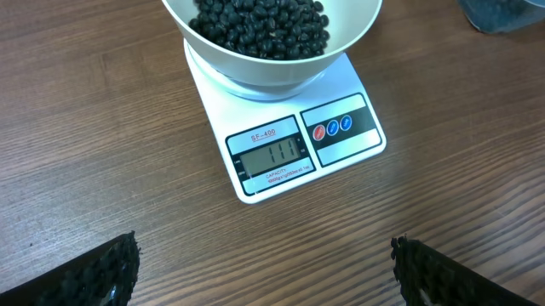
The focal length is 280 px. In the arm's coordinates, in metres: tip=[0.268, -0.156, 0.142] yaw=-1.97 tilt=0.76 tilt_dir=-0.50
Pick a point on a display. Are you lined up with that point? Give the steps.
Display: at (261, 160)
Going straight down, the gripper lands at: (255, 243)
Gap right in the image ≈ 0.003 m
Gap up in the image ≈ 0.071 m
Image right, in the arm's axes = (cos(yaw), sin(yaw)) = (cos(-1.97), sin(-1.97)) = (-0.389, -0.921)
Image up, in the arm's axes = (-sin(yaw), cos(yaw)) = (0.921, -0.389)
Move = gap right × image right + gap up × image up = 0.003 × (-0.389, -0.921) + 0.071 × (0.921, -0.389) = (0.064, -0.030) m
New position = tip + move = (0.268, -0.156) + (0.064, -0.030) = (0.332, -0.186) m
Length of the move = √(0.064² + (-0.030)²) = 0.071 m
Lined up (within 0.02 m)? 0.071 ≥ 0.02, so no
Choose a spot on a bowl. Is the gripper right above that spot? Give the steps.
Bowl: at (352, 14)
Going straight down, the gripper lands at: (255, 243)
Gap right in the image ≈ 0.074 m
Gap up in the image ≈ 0.187 m
Image right, in the arm's axes = (cos(yaw), sin(yaw)) = (cos(-1.97), sin(-1.97)) = (-0.389, -0.921)
Image up, in the arm's axes = (-sin(yaw), cos(yaw)) = (0.921, -0.389)
Move = gap right × image right + gap up × image up = 0.074 × (-0.389, -0.921) + 0.187 × (0.921, -0.389) = (0.143, -0.141) m
New position = tip + move = (0.268, -0.156) + (0.143, -0.141) = (0.411, -0.297) m
Length of the move = √(0.143² + (-0.141)²) = 0.201 m
Lined up (within 0.02 m)? 0.201 ≥ 0.02, so no
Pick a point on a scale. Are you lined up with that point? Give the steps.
Scale: at (298, 131)
Going straight down, the gripper lands at: (255, 243)
Gap right in the image ≈ 0.035 m
Gap up in the image ≈ 0.099 m
Image right, in the arm's axes = (cos(yaw), sin(yaw)) = (cos(-1.97), sin(-1.97)) = (-0.389, -0.921)
Image up, in the arm's axes = (-sin(yaw), cos(yaw)) = (0.921, -0.389)
Move = gap right × image right + gap up × image up = 0.035 × (-0.389, -0.921) + 0.099 × (0.921, -0.389) = (0.078, -0.071) m
New position = tip + move = (0.268, -0.156) + (0.078, -0.071) = (0.346, -0.227) m
Length of the move = √(0.078² + (-0.071)²) = 0.105 m
Lined up (within 0.02 m)? 0.105 ≥ 0.02, so no
